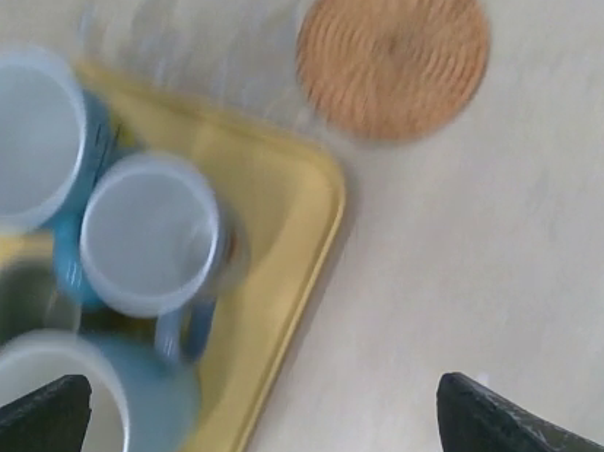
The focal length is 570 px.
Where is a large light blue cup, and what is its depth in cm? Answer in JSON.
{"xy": [145, 400], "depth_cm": 25.5}
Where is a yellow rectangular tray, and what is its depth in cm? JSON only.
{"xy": [283, 185], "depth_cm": 33.3}
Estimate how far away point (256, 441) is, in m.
0.335
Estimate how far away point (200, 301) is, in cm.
31.3
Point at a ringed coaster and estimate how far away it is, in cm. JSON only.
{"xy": [394, 38], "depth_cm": 32.0}
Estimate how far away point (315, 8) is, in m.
0.332
